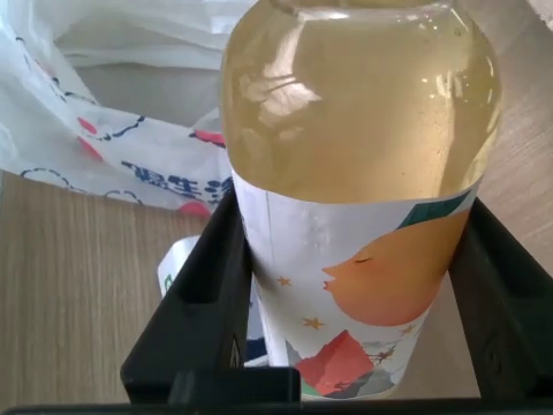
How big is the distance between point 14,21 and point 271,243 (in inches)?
10.83

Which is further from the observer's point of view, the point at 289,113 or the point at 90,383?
the point at 90,383

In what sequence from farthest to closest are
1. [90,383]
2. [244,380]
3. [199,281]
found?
[90,383] > [199,281] > [244,380]

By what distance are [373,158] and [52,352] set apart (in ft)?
0.83

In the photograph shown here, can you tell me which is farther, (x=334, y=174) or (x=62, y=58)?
(x=62, y=58)

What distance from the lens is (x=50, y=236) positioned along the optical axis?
27.8 cm

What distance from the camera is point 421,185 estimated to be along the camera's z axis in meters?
0.07

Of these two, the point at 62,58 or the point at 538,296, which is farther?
the point at 62,58

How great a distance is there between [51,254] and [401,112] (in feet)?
0.90

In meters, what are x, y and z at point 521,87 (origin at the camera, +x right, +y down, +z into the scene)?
(0.277, -0.137, 0.396)

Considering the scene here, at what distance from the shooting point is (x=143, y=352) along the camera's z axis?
74mm

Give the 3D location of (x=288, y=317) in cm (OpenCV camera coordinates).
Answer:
(0.4, 3.2, 10.8)

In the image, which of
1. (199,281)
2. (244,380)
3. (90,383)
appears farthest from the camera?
(90,383)

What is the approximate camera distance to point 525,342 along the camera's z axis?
0.07m

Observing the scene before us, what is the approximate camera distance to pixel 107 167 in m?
0.30

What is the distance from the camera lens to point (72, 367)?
24.5 centimetres

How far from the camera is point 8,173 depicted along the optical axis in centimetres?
28.9

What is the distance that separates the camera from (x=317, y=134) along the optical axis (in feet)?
0.24

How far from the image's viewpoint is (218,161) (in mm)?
273

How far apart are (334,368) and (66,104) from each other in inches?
9.69

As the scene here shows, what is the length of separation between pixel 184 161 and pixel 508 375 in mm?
241

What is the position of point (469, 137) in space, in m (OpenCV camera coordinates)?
(0.040, -0.014, 0.073)

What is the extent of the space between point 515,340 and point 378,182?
0.132ft
